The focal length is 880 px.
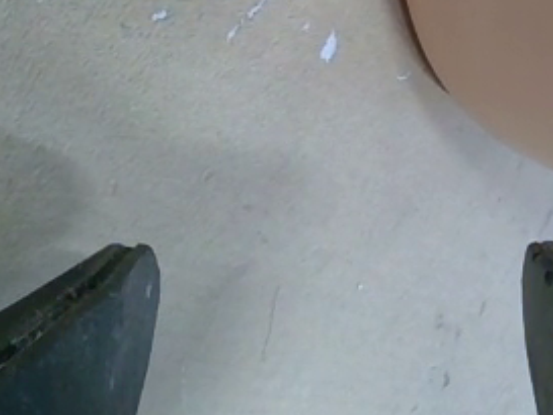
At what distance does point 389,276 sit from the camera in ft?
0.860

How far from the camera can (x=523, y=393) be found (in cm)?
40.5

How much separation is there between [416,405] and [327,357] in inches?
3.02

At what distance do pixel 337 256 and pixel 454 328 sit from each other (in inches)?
3.83

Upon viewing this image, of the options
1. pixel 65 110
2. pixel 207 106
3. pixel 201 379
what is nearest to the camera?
pixel 65 110

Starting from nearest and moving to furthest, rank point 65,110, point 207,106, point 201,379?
1. point 65,110
2. point 207,106
3. point 201,379

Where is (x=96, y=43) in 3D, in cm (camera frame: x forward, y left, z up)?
(15.1, 3.0, 2.8)

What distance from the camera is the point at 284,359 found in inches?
9.20

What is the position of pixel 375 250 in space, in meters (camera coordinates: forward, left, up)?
(0.251, -0.029, -0.012)

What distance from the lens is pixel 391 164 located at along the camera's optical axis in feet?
0.792

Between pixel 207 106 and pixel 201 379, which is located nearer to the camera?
pixel 207 106

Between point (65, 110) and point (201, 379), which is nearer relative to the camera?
point (65, 110)

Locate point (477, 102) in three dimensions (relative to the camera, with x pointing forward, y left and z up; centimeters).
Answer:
(22.1, -5.2, 2.7)

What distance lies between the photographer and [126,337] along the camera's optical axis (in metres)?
0.134

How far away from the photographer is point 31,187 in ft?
0.501

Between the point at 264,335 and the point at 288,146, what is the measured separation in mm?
49

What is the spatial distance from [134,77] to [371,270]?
0.115m

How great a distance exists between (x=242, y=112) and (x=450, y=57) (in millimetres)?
60

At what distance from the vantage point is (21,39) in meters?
0.140

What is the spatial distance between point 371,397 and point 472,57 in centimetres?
12.5

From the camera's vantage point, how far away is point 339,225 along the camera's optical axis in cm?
23.1

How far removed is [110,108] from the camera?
6.25 inches
